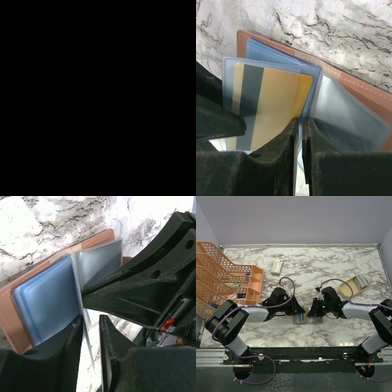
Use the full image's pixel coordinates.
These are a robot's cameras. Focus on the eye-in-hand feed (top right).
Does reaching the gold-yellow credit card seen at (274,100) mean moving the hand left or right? Horizontally, the gold-yellow credit card seen at (274,100) is offset from the gripper to the left.
